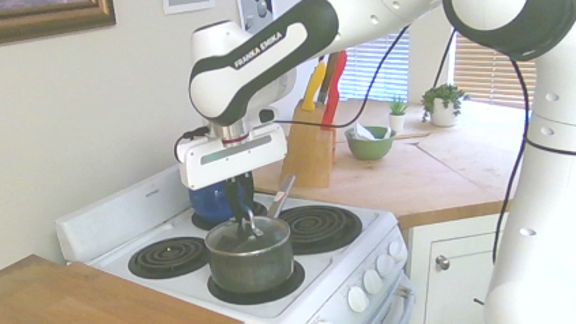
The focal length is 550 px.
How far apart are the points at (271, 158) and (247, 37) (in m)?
0.230
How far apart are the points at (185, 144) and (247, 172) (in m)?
0.127
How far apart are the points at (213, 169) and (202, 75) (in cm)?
21.2
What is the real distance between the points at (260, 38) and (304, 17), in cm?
6.6
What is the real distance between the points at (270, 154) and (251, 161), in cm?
4.0
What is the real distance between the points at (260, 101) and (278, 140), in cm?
18.8
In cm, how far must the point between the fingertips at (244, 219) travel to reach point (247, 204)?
3.5
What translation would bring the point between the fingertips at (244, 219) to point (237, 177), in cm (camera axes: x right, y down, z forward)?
-1.1, -7.5, -4.8
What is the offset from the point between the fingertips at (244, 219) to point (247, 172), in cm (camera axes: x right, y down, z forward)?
0.5, -8.5, -4.2
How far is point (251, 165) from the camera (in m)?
0.966
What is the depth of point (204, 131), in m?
0.916
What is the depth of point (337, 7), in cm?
64.1
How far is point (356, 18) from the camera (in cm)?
64.2
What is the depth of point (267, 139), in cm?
97.0
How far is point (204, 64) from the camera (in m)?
0.754
